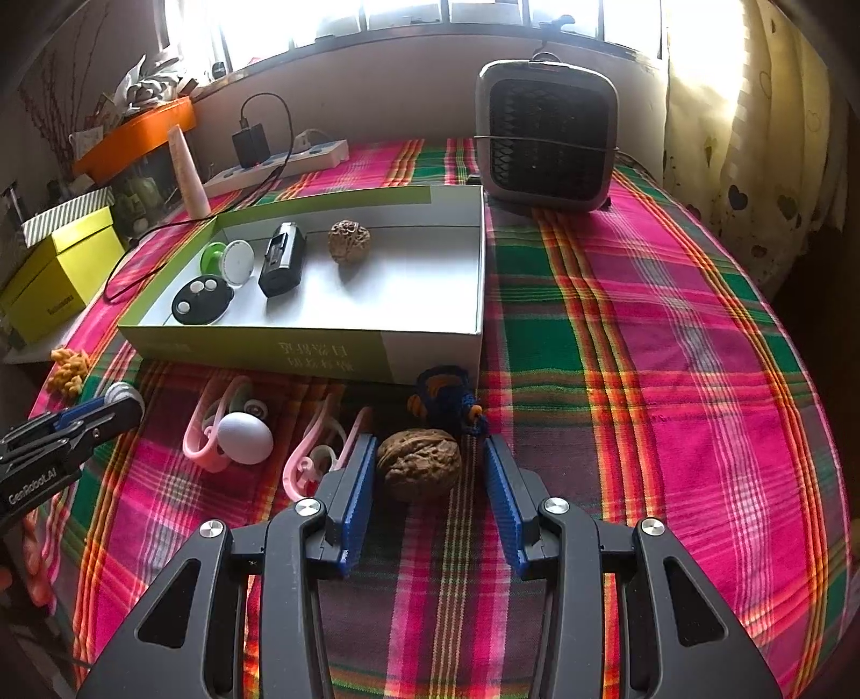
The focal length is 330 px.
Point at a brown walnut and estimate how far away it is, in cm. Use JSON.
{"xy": [419, 464], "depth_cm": 10.4}
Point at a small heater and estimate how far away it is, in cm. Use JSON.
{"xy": [547, 115], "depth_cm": 18.6}
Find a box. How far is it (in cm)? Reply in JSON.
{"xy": [404, 312], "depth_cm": 17.9}
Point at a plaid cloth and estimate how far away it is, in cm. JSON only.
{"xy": [640, 377], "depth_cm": 14.0}
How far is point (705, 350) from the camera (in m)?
0.146
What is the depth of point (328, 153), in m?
0.368
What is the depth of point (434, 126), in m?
0.462
